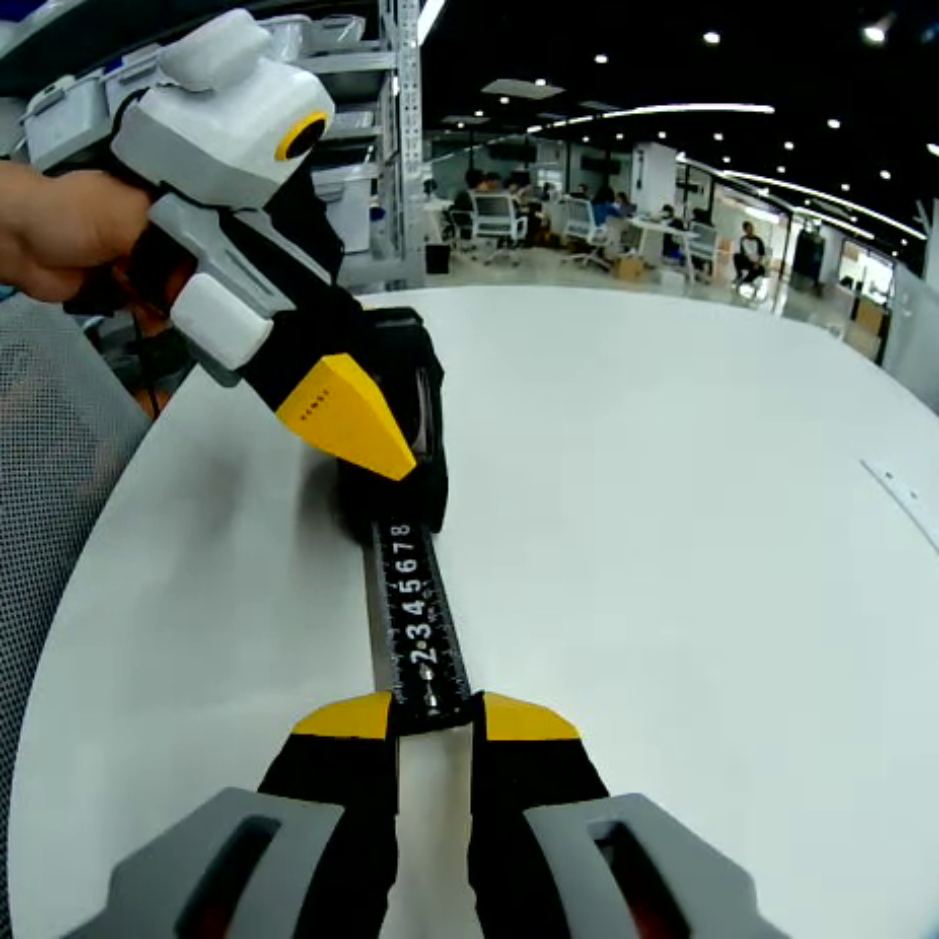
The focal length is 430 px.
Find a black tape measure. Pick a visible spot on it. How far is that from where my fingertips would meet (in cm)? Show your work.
Where the fingertips would meet: pixel (453, 677), depth ~ 12.5 cm
Black tape measure: pixel (428, 680), depth ~ 11.6 cm
Ahead = object depth - fingertip depth = 11.6 - 12.5 = -0.9 cm
Right of the fingertips ~ -0.8 cm
Down from the fingertips ~ -0.4 cm
Distance = sqrt(ahead**2 + right**2 + down**2) = sqrt((-0.9)**2 + (-0.8)**2 + (-0.4)**2) = 1.3 cm
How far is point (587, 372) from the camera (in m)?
0.322
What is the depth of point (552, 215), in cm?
434.5
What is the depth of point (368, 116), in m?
1.592
